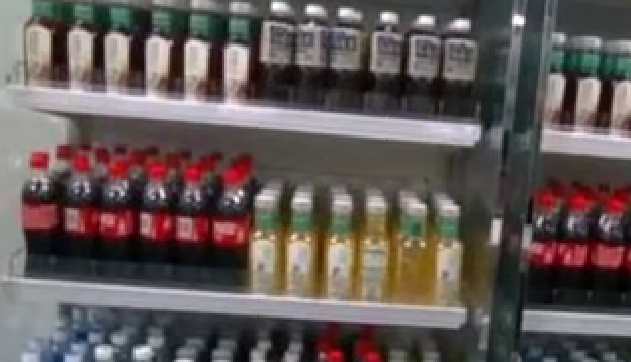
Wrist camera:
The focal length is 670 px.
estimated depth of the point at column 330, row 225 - 1.33m
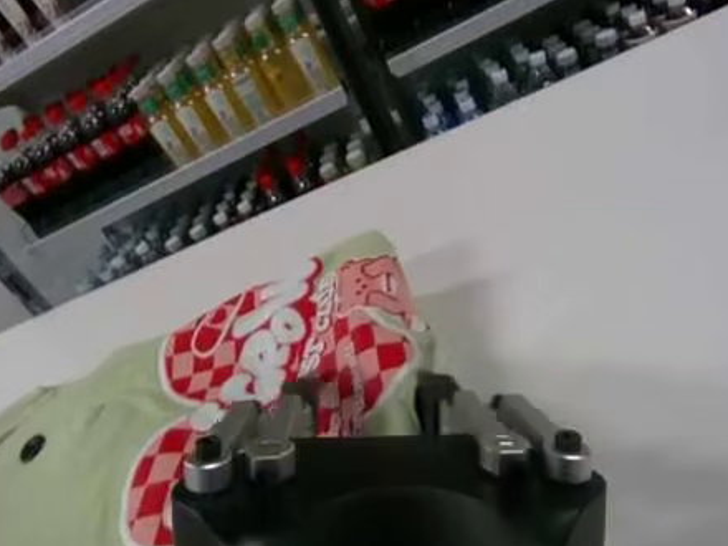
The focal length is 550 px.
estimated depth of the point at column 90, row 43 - 1.38m
